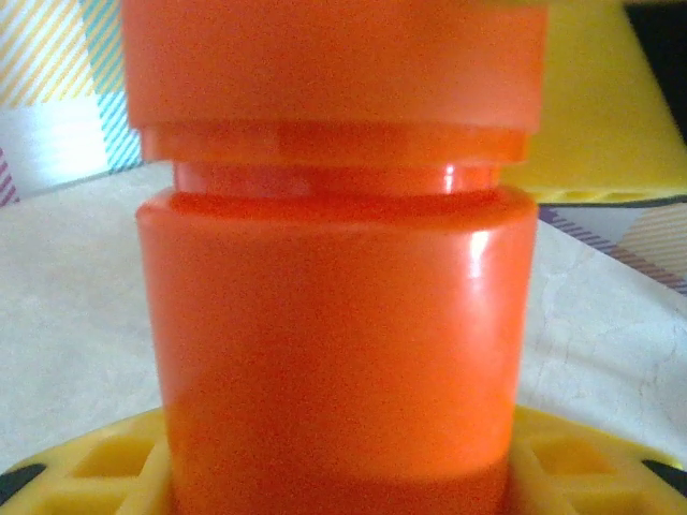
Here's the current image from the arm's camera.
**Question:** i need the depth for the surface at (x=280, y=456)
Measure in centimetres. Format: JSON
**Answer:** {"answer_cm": 5.2}

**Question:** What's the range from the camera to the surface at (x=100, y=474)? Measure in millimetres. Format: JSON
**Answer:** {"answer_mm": 65}

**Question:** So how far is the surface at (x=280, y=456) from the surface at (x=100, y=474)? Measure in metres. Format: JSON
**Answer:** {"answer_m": 0.034}

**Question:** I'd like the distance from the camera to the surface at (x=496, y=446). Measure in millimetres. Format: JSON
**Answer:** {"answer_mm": 58}

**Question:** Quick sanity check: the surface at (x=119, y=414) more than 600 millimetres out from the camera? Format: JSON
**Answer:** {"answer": false}

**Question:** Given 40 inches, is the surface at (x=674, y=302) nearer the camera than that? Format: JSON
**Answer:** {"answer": true}

